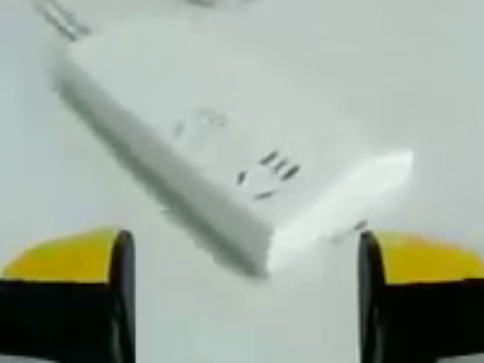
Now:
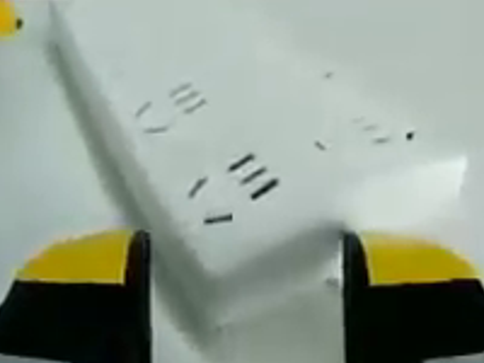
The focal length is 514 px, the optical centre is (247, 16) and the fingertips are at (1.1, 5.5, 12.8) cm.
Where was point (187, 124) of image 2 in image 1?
[217, 137]
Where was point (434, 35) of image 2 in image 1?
[370, 69]
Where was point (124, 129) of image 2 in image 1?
[167, 145]
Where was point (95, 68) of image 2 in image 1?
[120, 100]
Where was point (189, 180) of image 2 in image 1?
[236, 172]
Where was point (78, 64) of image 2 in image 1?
[98, 97]
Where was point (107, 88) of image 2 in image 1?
[139, 115]
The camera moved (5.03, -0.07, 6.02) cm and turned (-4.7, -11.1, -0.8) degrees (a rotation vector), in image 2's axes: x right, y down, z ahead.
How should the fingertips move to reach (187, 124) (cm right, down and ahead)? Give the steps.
Match in image 1: (217, 137)
Lens distortion: small
Corrected for the turn = (217, 137) rotated by (4.7, 11.1, 0.8) degrees = (315, 94)
Shift in x = 315 - 187 = 128 px
Pixels from centre = 315 - 247 = 68 px
Depth = (focal length * move right - pixels from centre * move ahead) / shift = (514 * 5.03 - 68 * 6.02) / 128 = (2585.42 - 409.36) / 128 = 2176.06 / 128 = 17.0 cm
Right of the camera = (x - centre x) * depth / focal length = (187 - 247) * 17.0 / 514 = -2.0 cm
Down from the camera = (y - centre y) * depth / focal length = (124 - 16) * 17.0 / 514 = 3.6 cm
From the fingertips = (right, down, depth) - fingertips = (-2.0, 3.6, 17.0) - (1.1, 5.5, 12.8) = (-3.1, -1.9, 4.2) cm
Would the fingertips close on that exact spot? no
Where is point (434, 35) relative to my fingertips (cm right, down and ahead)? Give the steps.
Match in image 1: (370, 69)
Lens distortion: too large to triangulate
Estimated depth ~ 28.4 cm
Right of the camera ~ 10.8 cm
Down from the camera ~ 1.1 cm
From the fingertips = (right, down, depth) - fingertips = (10.8, 1.1, 28.4) - (1.1, 5.5, 12.8) = (9.7, -4.4, 15.6) cm
Would the fingertips close on that exact spot? no
